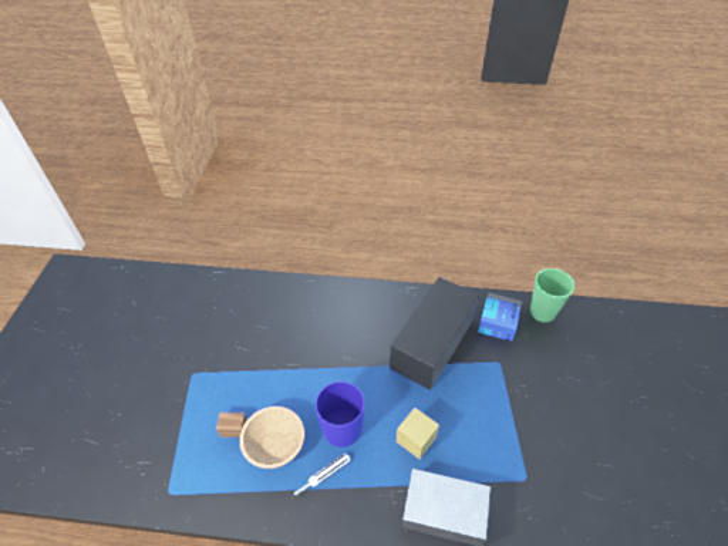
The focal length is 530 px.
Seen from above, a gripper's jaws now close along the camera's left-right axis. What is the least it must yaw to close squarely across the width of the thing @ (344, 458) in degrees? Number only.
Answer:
55
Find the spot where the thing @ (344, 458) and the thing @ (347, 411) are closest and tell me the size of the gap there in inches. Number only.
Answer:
0.6
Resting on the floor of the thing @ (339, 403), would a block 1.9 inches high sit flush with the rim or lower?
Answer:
yes
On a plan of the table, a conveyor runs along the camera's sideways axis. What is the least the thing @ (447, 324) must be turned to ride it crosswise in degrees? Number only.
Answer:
33
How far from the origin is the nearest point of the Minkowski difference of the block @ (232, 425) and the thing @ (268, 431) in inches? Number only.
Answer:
0.4
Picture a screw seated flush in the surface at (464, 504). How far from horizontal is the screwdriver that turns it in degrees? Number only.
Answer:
90
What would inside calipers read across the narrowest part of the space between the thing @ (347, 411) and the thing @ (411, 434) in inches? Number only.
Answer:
2.4
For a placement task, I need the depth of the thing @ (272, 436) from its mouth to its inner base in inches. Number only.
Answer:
1.5
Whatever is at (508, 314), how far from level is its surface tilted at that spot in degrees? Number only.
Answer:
0
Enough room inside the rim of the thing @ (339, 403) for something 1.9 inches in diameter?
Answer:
yes
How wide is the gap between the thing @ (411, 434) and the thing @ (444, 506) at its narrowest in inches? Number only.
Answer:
1.4
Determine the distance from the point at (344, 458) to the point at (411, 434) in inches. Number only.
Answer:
4.8
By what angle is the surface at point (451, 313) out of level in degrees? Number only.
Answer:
0
